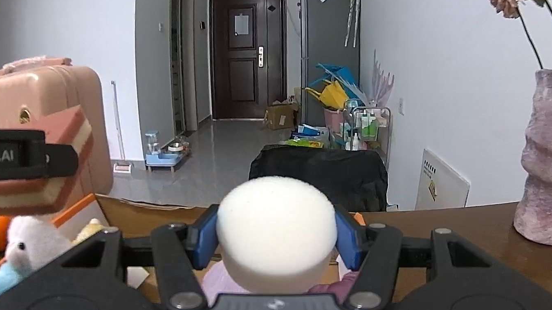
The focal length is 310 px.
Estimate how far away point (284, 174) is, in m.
1.131
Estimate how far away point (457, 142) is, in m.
0.999
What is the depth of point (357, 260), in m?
0.094
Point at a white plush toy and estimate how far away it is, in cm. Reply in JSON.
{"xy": [31, 243], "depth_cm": 18.9}
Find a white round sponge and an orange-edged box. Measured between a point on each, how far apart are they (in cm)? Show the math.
White round sponge: pixel (276, 233), depth ≈ 11.0 cm
Orange-edged box: pixel (76, 210), depth ≈ 30.0 cm
Offset across the image ≈ 24.6 cm
Depth offset = 30.0 - 11.0 = 19.0 cm
Total distance = sqrt(offset across the image^2 + depth offset^2) = sqrt(24.6^2 + 19.0^2) = 31.1 cm
